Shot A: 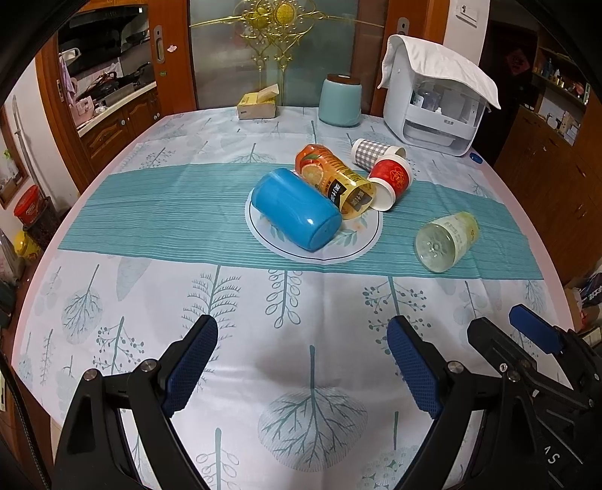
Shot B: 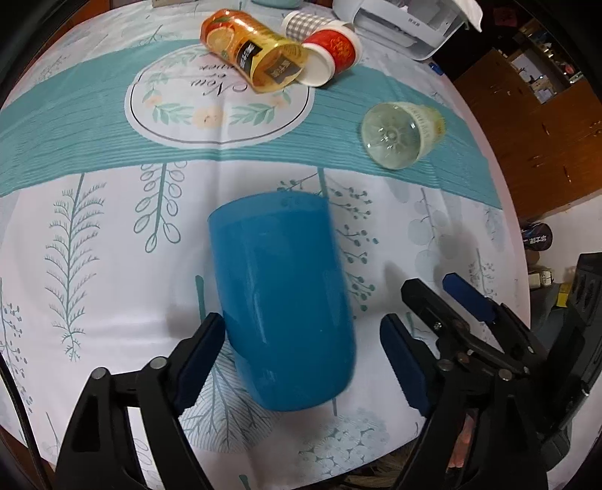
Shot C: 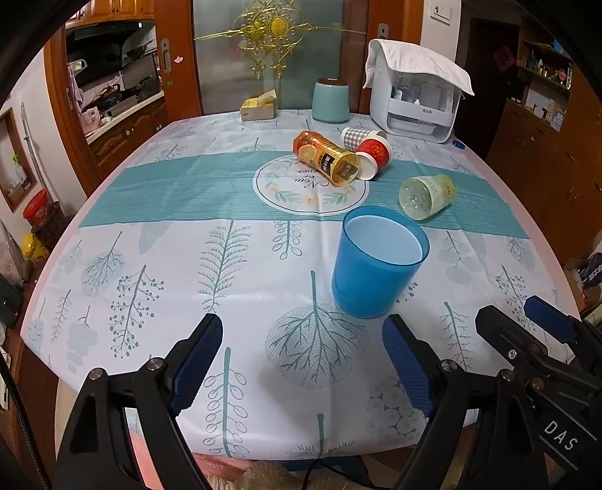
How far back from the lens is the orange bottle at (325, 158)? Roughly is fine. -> 354 mm.
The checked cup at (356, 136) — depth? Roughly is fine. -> 426 mm.
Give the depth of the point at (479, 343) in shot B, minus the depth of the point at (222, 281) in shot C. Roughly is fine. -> -165 mm.
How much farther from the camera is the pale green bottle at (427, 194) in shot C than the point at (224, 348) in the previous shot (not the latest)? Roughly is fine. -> 158 mm.
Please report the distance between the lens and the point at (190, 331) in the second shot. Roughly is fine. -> 129 mm.
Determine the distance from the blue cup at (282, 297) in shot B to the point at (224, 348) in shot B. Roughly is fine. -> 69 mm.
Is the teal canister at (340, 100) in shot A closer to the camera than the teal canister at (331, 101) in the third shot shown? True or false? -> True.
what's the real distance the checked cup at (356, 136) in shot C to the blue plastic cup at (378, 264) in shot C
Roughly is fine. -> 377 mm.
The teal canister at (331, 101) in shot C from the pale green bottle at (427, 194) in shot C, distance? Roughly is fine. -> 445 mm.
